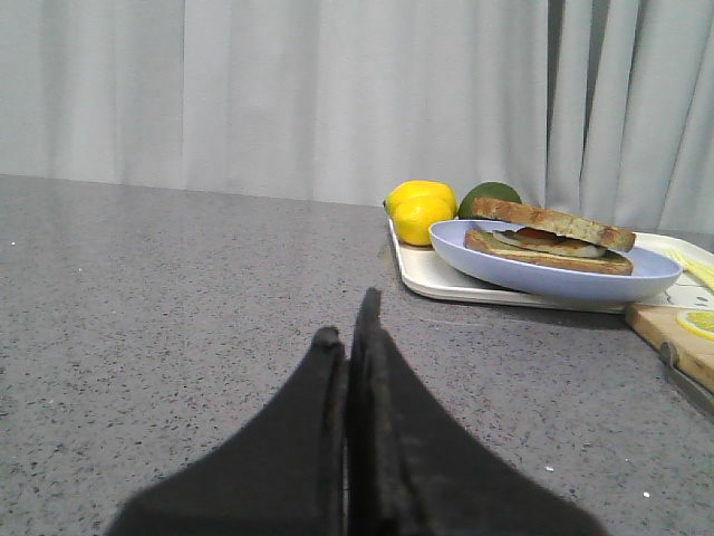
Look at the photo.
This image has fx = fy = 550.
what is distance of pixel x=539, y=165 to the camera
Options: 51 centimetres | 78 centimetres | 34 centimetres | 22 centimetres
78 centimetres
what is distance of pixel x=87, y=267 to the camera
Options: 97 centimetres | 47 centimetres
47 centimetres
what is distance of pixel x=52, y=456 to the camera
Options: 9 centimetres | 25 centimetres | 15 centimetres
25 centimetres
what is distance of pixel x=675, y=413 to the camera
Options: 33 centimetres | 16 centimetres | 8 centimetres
33 centimetres
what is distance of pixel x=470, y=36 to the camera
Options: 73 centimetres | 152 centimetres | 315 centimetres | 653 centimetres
73 centimetres
